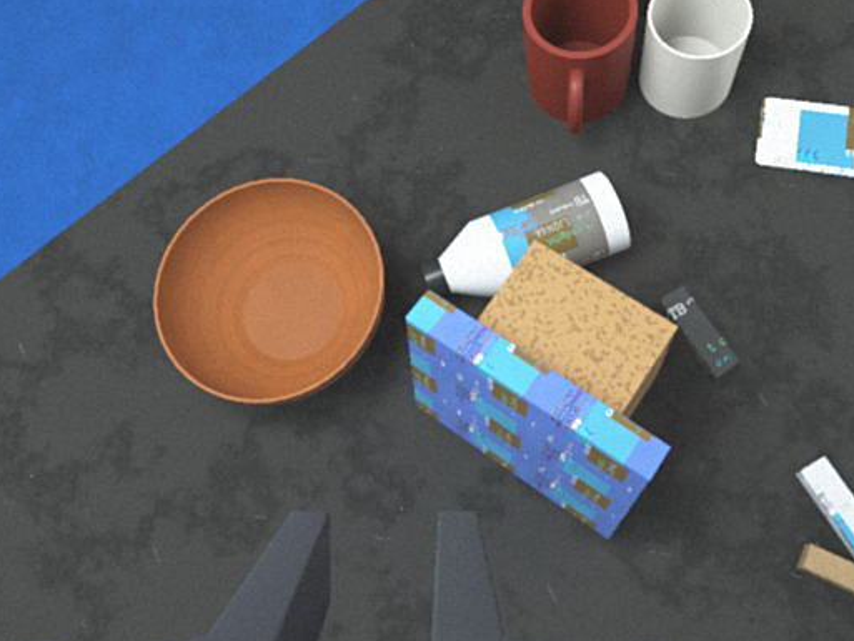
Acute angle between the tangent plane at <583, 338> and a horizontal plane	0 deg
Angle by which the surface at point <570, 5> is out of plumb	0 deg
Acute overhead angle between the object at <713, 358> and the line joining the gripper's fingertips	59 deg
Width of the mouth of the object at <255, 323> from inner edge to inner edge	151 mm
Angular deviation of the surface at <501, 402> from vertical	11 deg
